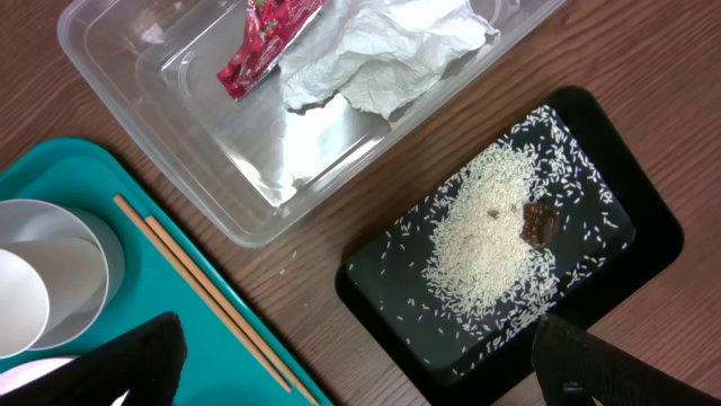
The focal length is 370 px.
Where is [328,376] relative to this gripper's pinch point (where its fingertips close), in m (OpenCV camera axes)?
(-0.028, 0.137, 0.263)

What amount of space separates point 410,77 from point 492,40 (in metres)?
0.09

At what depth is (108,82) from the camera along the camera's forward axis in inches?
8.81

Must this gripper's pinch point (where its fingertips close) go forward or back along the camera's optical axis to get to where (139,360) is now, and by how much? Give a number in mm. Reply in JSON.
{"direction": "back", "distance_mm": 18}

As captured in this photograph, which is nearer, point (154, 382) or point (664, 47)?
point (154, 382)

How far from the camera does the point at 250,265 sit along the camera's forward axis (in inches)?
13.45

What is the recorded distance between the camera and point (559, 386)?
3.28 inches

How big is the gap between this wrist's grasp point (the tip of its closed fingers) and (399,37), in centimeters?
23.1

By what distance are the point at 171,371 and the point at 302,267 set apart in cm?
25.7

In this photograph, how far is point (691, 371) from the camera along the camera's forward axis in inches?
15.00

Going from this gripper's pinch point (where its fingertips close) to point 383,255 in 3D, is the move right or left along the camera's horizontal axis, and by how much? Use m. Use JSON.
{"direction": "right", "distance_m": 0.025}

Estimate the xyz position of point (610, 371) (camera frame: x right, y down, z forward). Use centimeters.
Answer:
(4.7, 3.1, 6.7)

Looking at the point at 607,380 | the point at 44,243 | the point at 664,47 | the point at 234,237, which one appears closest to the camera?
the point at 607,380

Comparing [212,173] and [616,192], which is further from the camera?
[616,192]

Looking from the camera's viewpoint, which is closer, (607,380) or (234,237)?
(607,380)

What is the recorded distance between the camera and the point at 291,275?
34.5 cm

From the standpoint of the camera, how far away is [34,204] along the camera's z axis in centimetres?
28.4

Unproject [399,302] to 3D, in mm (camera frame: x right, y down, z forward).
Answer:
(41, 98, 352)

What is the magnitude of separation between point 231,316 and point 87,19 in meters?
0.25

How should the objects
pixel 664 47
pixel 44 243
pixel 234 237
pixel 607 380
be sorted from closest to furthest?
pixel 607 380
pixel 234 237
pixel 44 243
pixel 664 47

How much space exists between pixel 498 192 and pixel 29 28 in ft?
1.43

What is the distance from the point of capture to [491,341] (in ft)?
1.19

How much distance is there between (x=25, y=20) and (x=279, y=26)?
0.22 meters

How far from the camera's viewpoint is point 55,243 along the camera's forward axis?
27.7 cm

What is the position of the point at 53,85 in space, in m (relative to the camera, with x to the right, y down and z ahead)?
(-0.264, -0.101, 0.315)

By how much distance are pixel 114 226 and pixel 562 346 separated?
36.1 cm

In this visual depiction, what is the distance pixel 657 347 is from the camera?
0.38 metres
